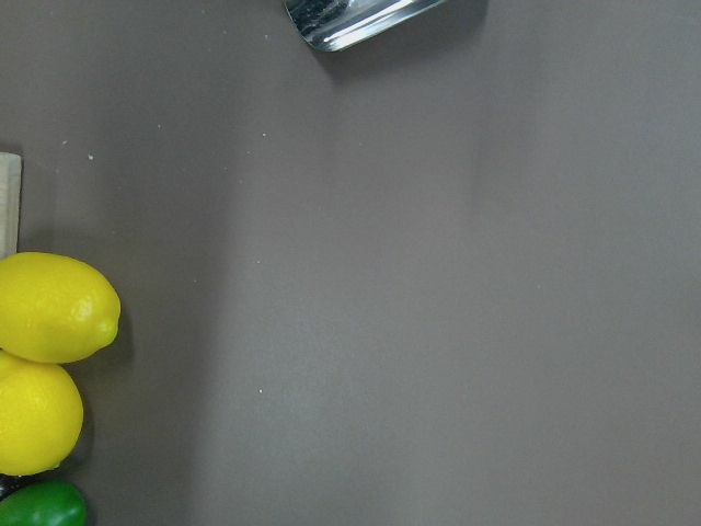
(1) In the actual world, pixel [536, 180] is how far from pixel [393, 163]?
Solution: A straight line from pixel [536, 180] to pixel [393, 163] would be 10.0 centimeters long.
(2) What's the distance from my viewpoint to pixel [579, 290]?
Solution: Pixel [579, 290] sits 36.3 centimeters from the camera.
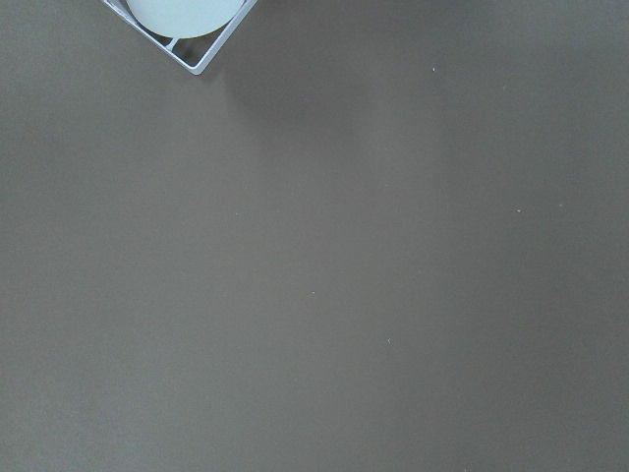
(3) In the actual world, pixel [540, 343] is how far from pixel [456, 46]?
Solution: A straight line from pixel [540, 343] to pixel [456, 46] would be 25.3 centimeters long.
(4) What's the distance from my viewpoint to pixel [540, 343]?
Solution: Pixel [540, 343] sits 38.1 centimeters from the camera.
